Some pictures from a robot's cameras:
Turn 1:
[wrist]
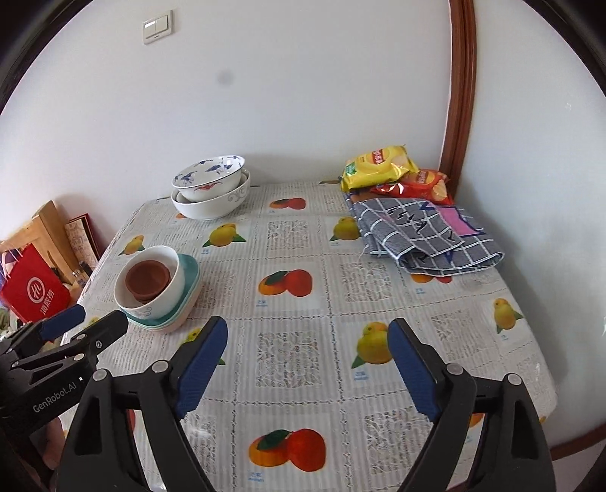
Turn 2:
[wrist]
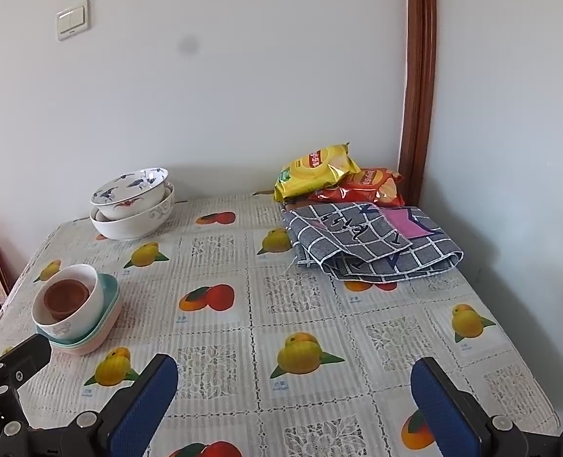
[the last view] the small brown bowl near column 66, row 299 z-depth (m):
0.345
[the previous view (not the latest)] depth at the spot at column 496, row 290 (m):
0.324
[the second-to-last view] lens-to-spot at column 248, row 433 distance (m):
0.200
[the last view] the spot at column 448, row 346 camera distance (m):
0.322
